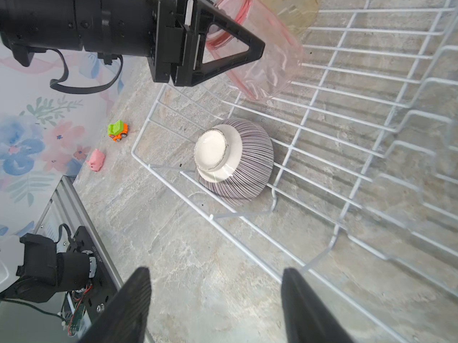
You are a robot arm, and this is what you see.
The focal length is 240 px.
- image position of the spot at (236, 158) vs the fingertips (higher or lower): higher
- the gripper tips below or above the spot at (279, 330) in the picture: above
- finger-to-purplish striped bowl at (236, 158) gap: 0.188 m
